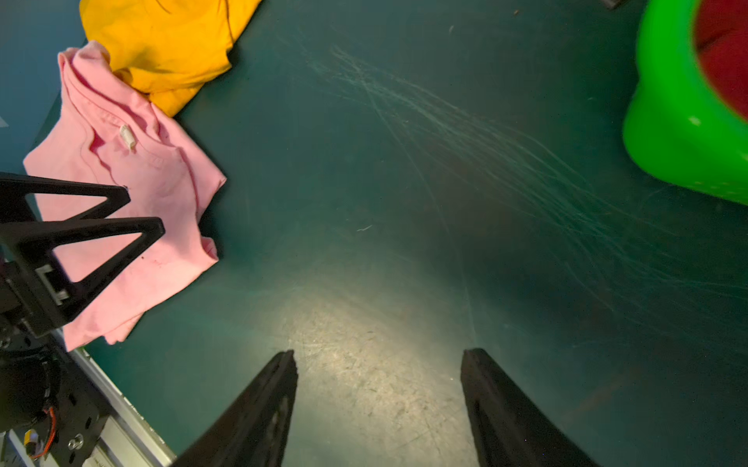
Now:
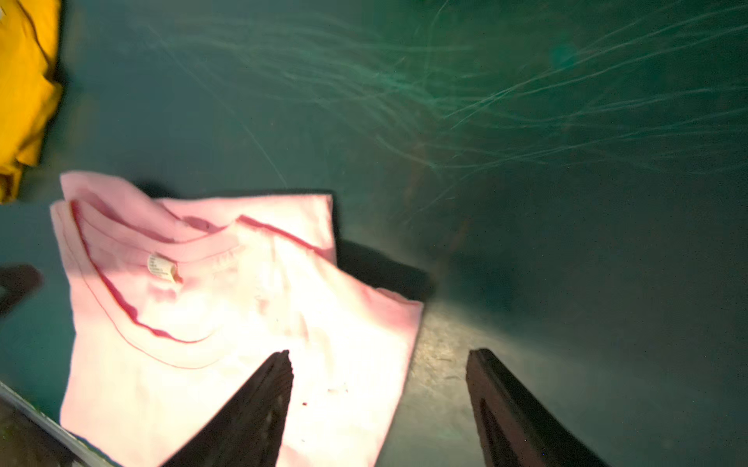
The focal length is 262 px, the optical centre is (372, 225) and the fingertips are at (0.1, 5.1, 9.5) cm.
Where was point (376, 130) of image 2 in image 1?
[566, 259]
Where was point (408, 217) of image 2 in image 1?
[577, 343]
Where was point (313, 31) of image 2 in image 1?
[526, 150]
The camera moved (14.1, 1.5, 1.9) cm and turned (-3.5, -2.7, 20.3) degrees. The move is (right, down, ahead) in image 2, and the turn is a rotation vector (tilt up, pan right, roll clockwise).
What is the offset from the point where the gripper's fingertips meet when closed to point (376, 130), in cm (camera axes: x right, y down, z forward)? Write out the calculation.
In image 1: (566, 259)
Lens distortion: small
Corrected for the turn = (566, 259) rotated by (3.5, 2.7, -20.3) degrees = (583, 170)
Shift in x = 583 − 376 = 207 px
Pixels from centre = 583 − 372 = 211 px
Depth = (focal length × move right − pixels from centre × move ahead) ÷ shift = (262 × 14.1 − 211 × 1.9) ÷ 207 = (3694.2 − 400.9) ÷ 207 = 3293.3 ÷ 207 = 15.9 cm
Right of the camera ≈ 0.2 cm
Down from the camera ≈ -5.3 cm
From the fingertips = (right, down, depth) − fingertips = (0.2, -5.3, 15.9) − (0.1, 5.1, 9.5) = (0.1, -10.4, 6.4) cm
Between the fingers? no
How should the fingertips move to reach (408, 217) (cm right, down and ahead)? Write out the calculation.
In image 1: (577, 343)
Lens distortion: small
Corrected for the turn = (577, 343) rotated by (3.5, 2.7, -20.3) degrees = (620, 247)
Shift in x = 620 − 408 = 212 px
Pixels from centre = 620 − 372 = 248 px
Depth = (focal length × move right − pixels from centre × move ahead) ÷ shift = (262 × 14.1 − 248 × 1.9) ÷ 212 = (3694.2 − 471.2) ÷ 212 = 3223 ÷ 212 = 15.2 cm
Right of the camera = (x − centre x) × depth ÷ focal length = (408 − 372) × 15.2 ÷ 262 = 2.1 cm
Down from the camera = (y − centre y) × depth ÷ focal length = (217 − 225) × 15.2 ÷ 262 = -0.5 cm
From the fingertips = (right, down, depth) − fingertips = (2.1, -0.5, 15.2) − (0.1, 5.1, 9.5) = (2.0, -5.6, 5.7) cm
Between the fingers? no
